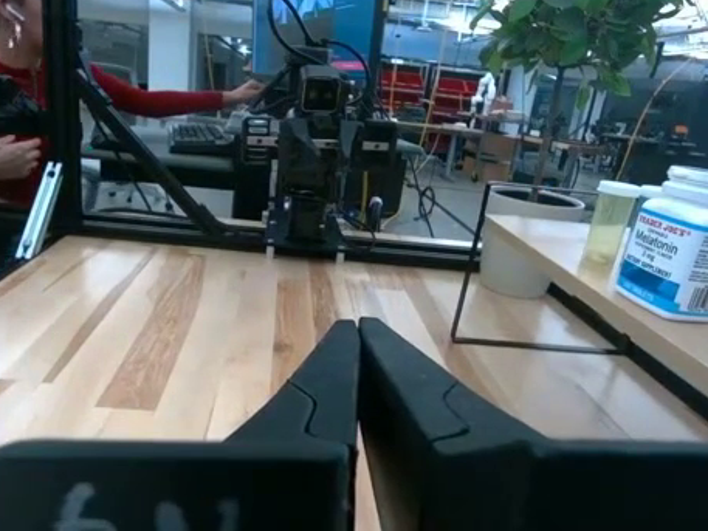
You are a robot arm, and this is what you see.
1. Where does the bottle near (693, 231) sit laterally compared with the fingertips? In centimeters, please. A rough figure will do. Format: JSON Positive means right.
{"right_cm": 21}
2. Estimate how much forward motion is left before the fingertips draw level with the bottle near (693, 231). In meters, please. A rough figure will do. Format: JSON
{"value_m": 0.18}
